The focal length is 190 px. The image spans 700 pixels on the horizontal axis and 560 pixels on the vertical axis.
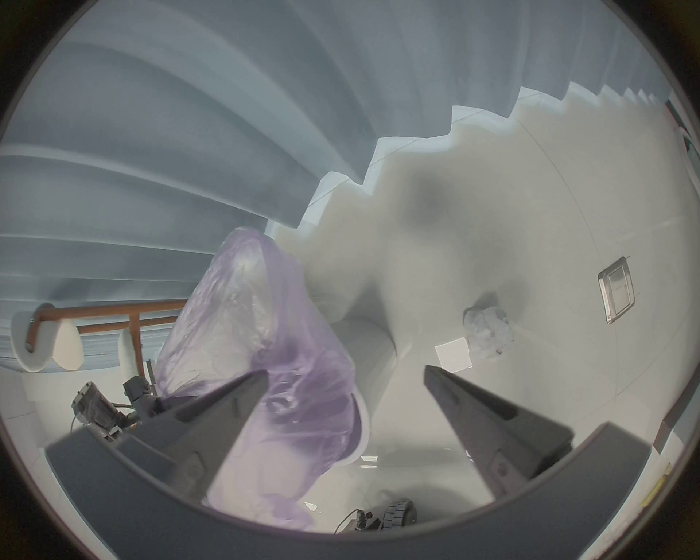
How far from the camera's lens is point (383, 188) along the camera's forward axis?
1.367 feet

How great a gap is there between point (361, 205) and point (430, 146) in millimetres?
222

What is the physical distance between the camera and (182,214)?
1.053 ft

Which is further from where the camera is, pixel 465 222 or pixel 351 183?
pixel 351 183

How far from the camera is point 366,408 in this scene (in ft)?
0.615

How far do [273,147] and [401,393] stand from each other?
59.7 centimetres

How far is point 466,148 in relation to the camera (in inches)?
12.80

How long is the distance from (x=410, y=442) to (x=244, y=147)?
0.743 metres

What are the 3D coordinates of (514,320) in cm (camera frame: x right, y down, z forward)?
(32.9, 7.7, 29.4)

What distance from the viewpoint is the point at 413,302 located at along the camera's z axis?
1.282 ft

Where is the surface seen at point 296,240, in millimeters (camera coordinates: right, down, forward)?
(-153, -121, 535)

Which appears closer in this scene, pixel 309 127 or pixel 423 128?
pixel 309 127

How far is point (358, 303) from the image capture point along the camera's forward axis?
1.472 feet

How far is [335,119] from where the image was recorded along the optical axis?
0.243m

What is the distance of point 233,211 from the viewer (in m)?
0.425

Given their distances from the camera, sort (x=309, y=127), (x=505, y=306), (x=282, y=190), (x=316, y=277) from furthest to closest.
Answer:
(x=316, y=277) > (x=282, y=190) > (x=505, y=306) > (x=309, y=127)

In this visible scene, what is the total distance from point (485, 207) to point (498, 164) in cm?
11.2

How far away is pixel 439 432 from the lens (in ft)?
1.131

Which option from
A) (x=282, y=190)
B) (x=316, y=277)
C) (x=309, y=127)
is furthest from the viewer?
(x=316, y=277)

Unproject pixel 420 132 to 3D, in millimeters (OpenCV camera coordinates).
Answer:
(153, -318, 323)

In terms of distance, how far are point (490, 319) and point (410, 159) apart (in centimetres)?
37.9

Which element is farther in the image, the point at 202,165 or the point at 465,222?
the point at 465,222

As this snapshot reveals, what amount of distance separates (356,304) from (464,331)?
24.9 centimetres
